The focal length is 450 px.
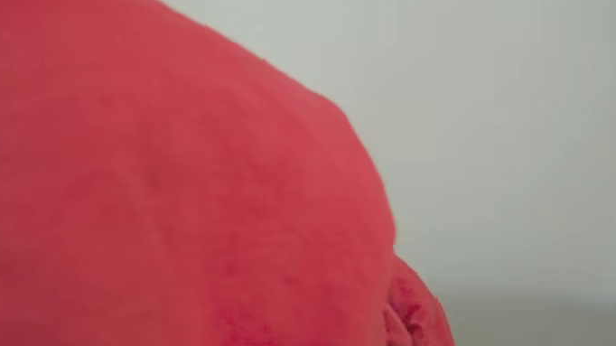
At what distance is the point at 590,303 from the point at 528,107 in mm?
399

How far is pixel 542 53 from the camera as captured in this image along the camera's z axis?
57.2 cm

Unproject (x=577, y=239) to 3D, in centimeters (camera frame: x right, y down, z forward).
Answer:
(40.8, 10.2, 70.7)

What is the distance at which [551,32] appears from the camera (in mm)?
564

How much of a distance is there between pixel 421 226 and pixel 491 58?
9.32 inches

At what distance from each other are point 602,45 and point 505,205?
23.8 centimetres

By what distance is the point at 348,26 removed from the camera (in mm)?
502

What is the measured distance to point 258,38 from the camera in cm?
48.4

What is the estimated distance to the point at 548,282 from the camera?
0.734 metres

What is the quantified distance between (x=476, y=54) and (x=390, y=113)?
0.404 ft

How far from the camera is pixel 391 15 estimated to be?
1.672ft

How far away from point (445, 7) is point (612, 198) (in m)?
0.410

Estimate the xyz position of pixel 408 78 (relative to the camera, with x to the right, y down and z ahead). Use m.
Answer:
(0.119, -0.115, 0.544)

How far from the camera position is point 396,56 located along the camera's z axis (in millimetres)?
529

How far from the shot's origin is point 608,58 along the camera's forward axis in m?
0.596

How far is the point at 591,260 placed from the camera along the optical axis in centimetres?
73.4

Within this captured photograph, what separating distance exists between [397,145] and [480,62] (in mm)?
139

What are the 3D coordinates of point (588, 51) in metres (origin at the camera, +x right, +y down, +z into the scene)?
(0.353, -0.154, 0.586)
